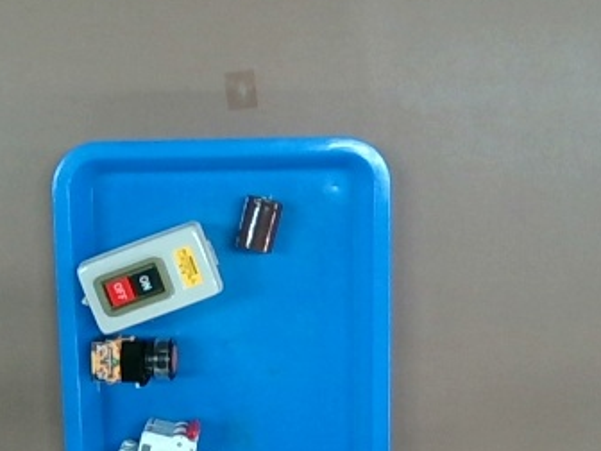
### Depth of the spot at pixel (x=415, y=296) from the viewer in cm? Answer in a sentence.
I'd estimate 58.5 centimetres.

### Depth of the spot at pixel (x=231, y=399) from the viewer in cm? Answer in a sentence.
I'd estimate 57.7 centimetres.

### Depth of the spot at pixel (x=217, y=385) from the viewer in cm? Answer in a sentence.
I'd estimate 57.5 centimetres.

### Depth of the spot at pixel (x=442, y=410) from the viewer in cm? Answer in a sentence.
I'd estimate 59.4 centimetres.

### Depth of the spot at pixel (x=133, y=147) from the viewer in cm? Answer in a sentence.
I'd estimate 52.9 centimetres.

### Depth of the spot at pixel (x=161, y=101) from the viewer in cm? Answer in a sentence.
I'd estimate 55.6 centimetres.

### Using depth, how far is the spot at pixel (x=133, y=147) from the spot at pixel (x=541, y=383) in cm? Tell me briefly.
39.3 centimetres

